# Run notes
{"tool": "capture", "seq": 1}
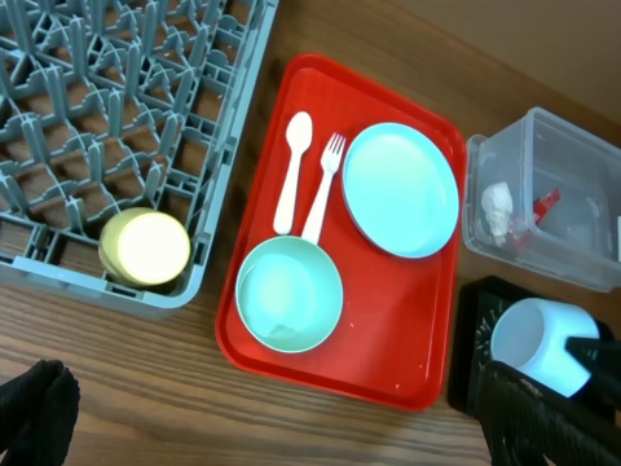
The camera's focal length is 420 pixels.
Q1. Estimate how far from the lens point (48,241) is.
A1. 37.4 cm

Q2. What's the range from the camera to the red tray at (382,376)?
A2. 51.1 cm

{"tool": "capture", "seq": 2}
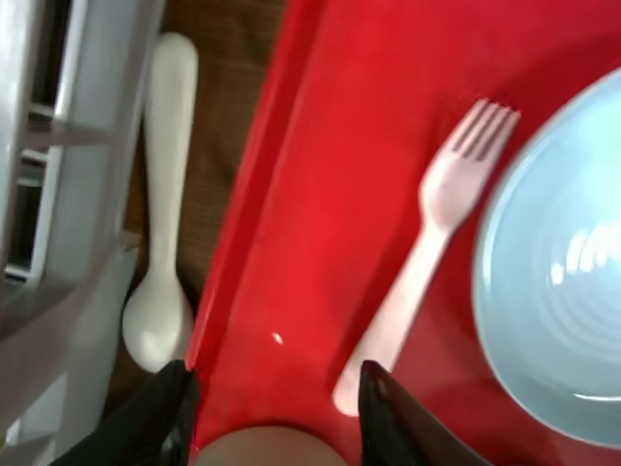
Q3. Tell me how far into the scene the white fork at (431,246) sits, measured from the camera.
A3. 19.7 cm

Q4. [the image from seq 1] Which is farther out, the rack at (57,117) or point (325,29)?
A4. point (325,29)

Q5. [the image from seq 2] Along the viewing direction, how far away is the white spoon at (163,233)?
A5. 18.9 cm

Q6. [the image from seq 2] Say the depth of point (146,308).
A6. 19.4 cm

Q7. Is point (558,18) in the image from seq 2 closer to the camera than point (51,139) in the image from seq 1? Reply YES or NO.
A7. YES

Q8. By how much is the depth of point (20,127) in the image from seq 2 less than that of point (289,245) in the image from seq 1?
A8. 36.5 cm

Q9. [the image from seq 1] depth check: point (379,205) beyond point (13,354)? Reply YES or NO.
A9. YES

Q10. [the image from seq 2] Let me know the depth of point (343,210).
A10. 19.6 cm

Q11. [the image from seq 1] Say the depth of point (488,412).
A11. 9.4 cm

